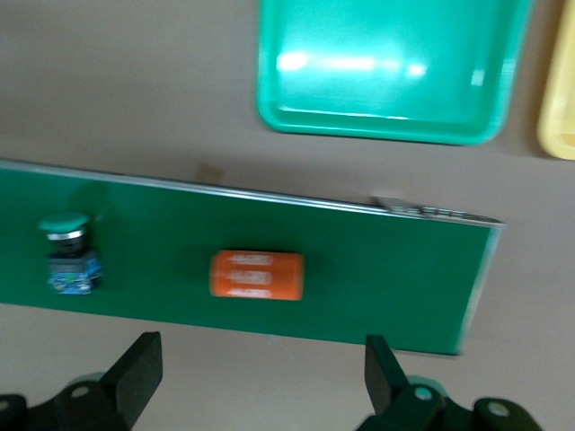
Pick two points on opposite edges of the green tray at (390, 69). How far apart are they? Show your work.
Actual size ≈ 25.4 cm
Edges: (259, 72), (514, 72)
Size in the image = 514 − 259 = 255 px
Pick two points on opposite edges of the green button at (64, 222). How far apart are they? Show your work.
Actual size ≈ 4.5 cm
Edges: (39, 222), (86, 222)
Size in the image = 86 − 39 = 47 px
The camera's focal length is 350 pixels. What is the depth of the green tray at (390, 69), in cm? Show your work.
Distance = focal length × actual size / size in the image = 350 × 25.4 / 255 = 34.9 cm
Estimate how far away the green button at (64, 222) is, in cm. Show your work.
Distance = focal length × actual size / size in the image = 350 × 4.5 / 47 = 33.5 cm
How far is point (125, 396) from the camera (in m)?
0.116
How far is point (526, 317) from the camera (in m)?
0.443
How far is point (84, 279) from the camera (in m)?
0.341
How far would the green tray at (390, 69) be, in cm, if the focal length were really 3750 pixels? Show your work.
Distance = focal length × actual size / size in the image = 3750 × 25.4 / 255 = 373.5 cm
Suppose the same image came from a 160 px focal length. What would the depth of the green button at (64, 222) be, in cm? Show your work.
Distance = focal length × actual size / size in the image = 160 × 4.5 / 47 = 15.3 cm
